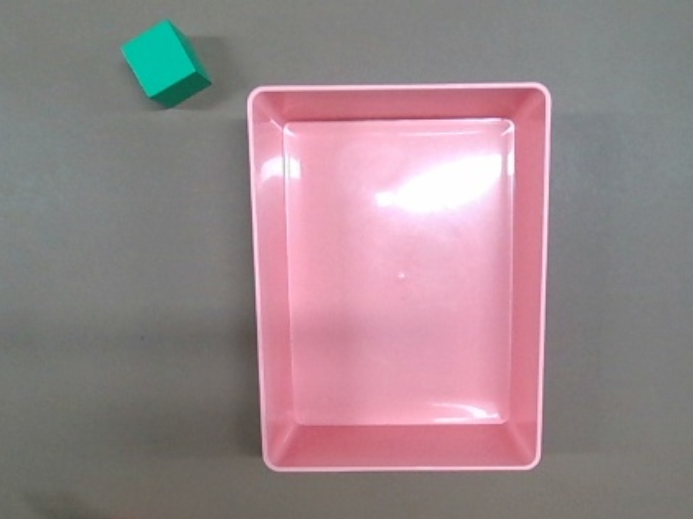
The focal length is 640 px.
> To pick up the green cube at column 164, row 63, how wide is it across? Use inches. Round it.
2 inches
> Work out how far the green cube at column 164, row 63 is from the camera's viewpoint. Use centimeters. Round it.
54 centimeters
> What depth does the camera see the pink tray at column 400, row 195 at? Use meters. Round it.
0.60 meters
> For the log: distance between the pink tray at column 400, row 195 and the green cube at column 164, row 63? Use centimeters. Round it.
24 centimeters
